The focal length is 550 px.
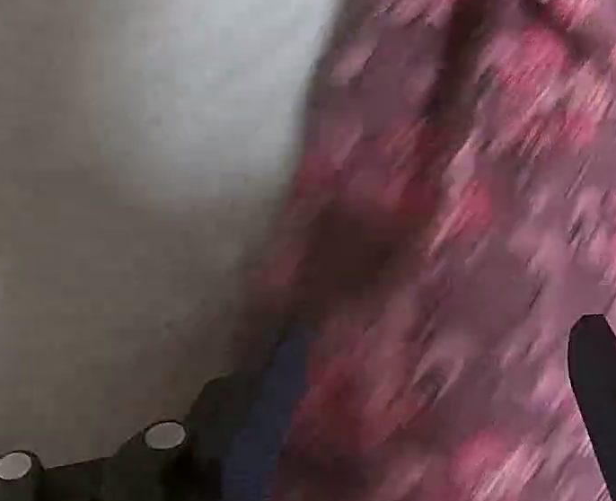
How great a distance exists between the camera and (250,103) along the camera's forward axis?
17.0cm

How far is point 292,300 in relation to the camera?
0.518ft

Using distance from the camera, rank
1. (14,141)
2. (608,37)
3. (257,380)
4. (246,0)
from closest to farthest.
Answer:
(257,380), (14,141), (246,0), (608,37)

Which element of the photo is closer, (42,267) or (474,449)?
(42,267)

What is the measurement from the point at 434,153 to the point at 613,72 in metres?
0.106

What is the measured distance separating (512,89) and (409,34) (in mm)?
50

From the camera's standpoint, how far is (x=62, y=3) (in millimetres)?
148

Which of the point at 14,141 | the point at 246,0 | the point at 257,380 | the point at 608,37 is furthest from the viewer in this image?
the point at 608,37

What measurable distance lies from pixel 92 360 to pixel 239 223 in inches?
2.41

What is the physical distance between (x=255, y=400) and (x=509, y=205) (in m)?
0.139

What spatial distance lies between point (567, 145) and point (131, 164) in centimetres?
16.5

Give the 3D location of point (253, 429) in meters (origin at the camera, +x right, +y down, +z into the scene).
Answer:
(-0.010, 0.030, 0.089)

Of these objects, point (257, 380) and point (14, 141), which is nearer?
point (257, 380)

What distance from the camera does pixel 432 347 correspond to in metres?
0.187

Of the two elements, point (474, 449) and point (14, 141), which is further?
point (474, 449)

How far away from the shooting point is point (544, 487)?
0.220 metres

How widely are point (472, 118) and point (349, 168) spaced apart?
55 mm

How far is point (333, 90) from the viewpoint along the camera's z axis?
0.170 meters

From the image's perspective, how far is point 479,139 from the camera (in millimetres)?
189

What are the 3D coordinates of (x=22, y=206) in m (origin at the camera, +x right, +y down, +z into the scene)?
(-0.083, -0.010, 0.144)

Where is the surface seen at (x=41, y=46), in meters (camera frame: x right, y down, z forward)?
(-0.084, -0.057, 0.146)

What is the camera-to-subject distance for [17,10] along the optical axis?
0.466 feet

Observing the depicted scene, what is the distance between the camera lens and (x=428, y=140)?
0.586ft
